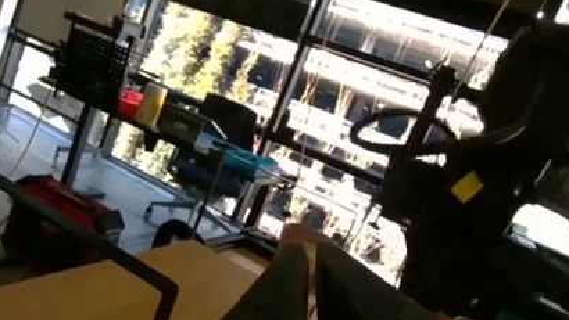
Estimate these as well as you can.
Find the depth of the point at [318, 161].
(A) 17.86 meters
(B) 3.43 meters
(C) 5.95 meters
(D) 10.31 meters
(B)
how far away is the point at [199, 262] from the camera in this shot
(A) 0.57 meters
(B) 0.90 meters
(A)
What depth would a depth sensor at the camera report for the point at [126, 222]?
(A) 1.73 meters
(B) 2.86 meters
(B)
Quick one: depth of the point at [430, 297]?
(A) 1.23 meters
(B) 0.36 meters
(C) 0.66 meters
(B)
Tell me how far into the scene the point at [35, 262] sits, measured from the camera.
(A) 1.98 meters
(B) 2.97 meters
(A)
Tell me the distance from the viewpoint to the point at [269, 72].
(A) 6.39 meters
(B) 3.51 meters
(B)
How far from the camera would you say the point at [261, 141] is?
(A) 3.55 meters
(B) 5.04 meters
(A)
